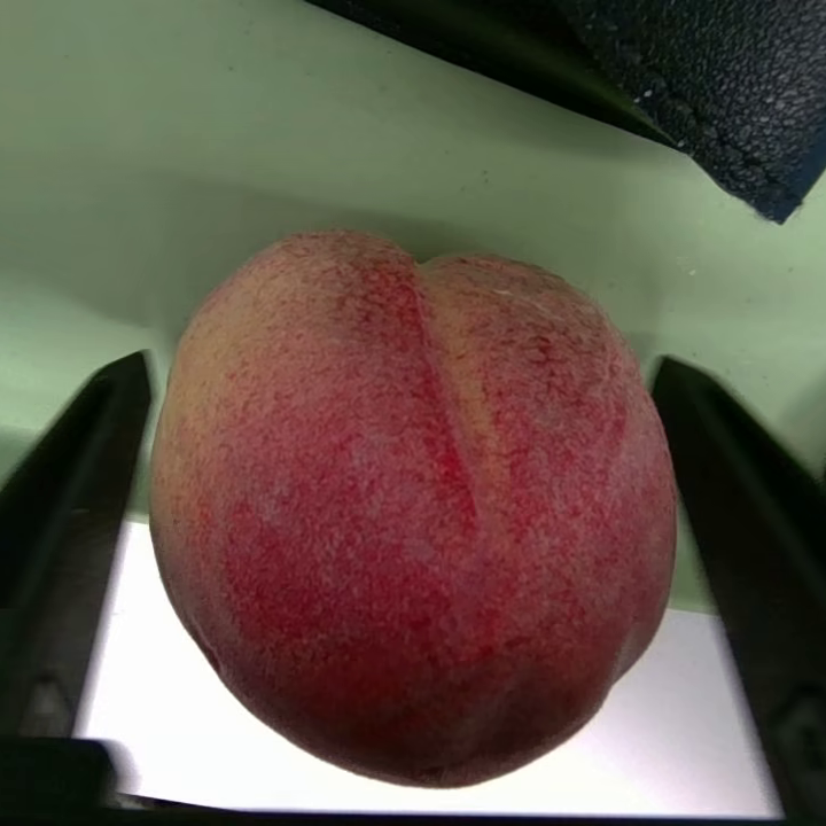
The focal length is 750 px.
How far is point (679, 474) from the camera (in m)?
0.10
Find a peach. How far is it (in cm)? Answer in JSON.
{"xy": [415, 517], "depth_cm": 7.0}
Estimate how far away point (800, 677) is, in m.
0.08
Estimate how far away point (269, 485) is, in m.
0.07
